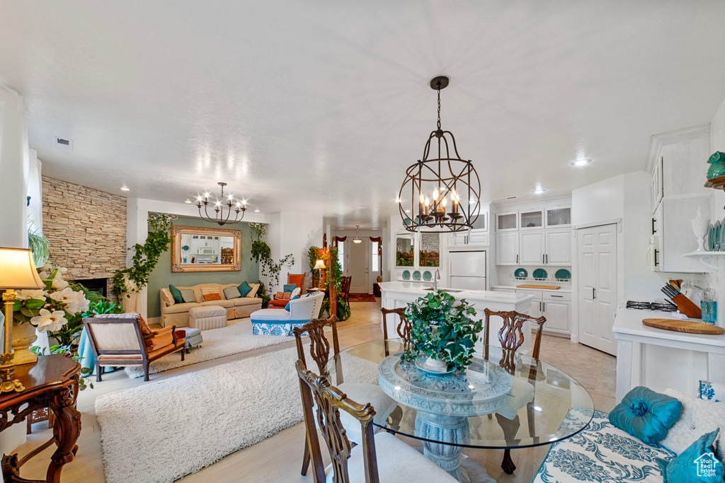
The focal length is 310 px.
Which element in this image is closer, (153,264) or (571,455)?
(571,455)

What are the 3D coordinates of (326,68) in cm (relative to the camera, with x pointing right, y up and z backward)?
(-21, 103, -183)

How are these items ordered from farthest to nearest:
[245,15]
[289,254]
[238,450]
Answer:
[289,254] > [238,450] > [245,15]

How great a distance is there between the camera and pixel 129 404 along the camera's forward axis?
3.00 meters

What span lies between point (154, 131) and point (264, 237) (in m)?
5.64

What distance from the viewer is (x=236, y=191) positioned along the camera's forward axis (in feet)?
17.6

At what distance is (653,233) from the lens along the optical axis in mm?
3725

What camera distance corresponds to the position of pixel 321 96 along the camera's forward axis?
7.10 ft

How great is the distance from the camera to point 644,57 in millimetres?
1722

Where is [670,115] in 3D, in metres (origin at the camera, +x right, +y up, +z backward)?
(2.43, 0.99, -2.44)

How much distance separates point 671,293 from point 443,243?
395cm

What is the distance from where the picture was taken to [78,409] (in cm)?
297

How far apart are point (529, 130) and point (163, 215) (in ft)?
23.3

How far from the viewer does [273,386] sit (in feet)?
11.2

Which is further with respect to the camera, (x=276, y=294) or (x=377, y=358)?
(x=276, y=294)

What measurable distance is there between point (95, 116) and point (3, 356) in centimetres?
191

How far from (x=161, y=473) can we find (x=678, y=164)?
4.82 meters

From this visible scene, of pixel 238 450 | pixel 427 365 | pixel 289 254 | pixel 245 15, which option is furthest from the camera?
pixel 289 254

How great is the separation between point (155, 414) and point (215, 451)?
927mm

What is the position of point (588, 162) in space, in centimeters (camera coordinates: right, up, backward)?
(267, 94, -368)

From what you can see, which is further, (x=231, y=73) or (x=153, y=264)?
(x=153, y=264)

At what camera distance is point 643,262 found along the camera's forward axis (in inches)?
160

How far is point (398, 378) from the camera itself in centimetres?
179
